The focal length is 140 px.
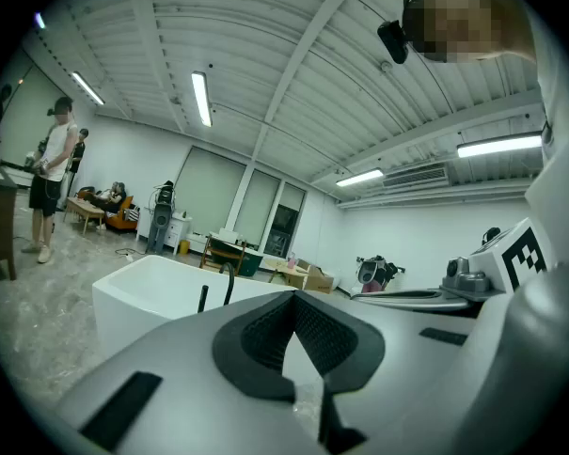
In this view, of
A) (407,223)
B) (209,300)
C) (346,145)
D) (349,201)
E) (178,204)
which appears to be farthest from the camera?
(349,201)

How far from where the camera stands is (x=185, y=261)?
2.44 metres

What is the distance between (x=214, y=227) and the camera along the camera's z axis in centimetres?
339.2

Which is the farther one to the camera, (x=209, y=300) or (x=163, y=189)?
(x=163, y=189)

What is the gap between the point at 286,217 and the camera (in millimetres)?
4003

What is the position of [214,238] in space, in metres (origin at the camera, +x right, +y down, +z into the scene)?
(-1.226, 0.193, 2.373)

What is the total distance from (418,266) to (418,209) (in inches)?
46.77

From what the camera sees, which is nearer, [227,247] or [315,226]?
[227,247]

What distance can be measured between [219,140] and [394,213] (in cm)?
451.0

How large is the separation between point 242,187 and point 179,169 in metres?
1.65

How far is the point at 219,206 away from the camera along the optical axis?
3403 mm

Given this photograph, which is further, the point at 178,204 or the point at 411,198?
the point at 178,204

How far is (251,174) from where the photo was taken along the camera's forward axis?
3554 mm

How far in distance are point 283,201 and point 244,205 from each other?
3.580 ft

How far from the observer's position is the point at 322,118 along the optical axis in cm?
174.5

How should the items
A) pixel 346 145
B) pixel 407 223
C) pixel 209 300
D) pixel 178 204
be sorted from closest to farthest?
pixel 209 300 < pixel 346 145 < pixel 407 223 < pixel 178 204

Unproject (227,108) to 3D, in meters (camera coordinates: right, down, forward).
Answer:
(-0.899, -1.824, 1.719)

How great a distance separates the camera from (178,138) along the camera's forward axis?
2766 mm

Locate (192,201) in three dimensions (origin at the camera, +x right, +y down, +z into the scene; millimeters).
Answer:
(-2268, -626, 3138)

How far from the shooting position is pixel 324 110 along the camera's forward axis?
1578mm

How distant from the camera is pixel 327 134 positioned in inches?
80.45

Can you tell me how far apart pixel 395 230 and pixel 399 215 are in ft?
1.19

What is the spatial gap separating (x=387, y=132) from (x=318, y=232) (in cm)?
312.8
